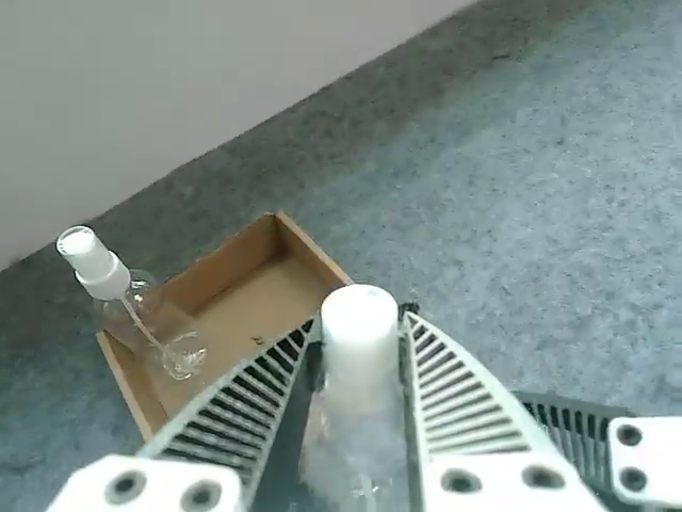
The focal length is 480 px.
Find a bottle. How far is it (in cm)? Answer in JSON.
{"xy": [133, 309], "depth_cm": 27.6}
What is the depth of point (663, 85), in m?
0.436
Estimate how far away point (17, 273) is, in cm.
42.8
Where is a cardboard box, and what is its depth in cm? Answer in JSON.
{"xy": [266, 282], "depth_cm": 37.6}
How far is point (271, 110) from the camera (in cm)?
49.4
